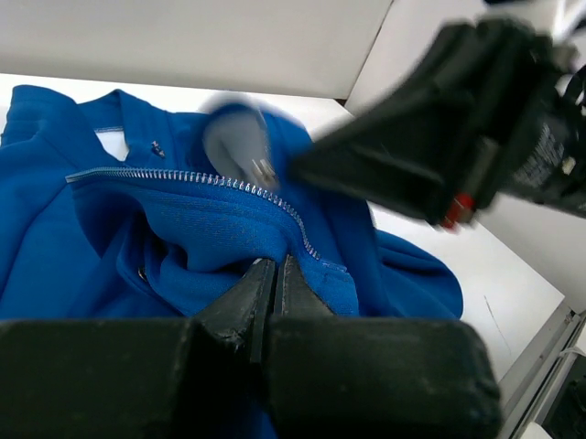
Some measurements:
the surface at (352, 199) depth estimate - 8 inches.
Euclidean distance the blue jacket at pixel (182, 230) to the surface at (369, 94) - 37 inches.
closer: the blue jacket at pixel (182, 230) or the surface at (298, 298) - The surface at (298, 298).
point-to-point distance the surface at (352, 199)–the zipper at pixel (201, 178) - 4 inches.
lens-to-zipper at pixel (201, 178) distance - 5 inches.
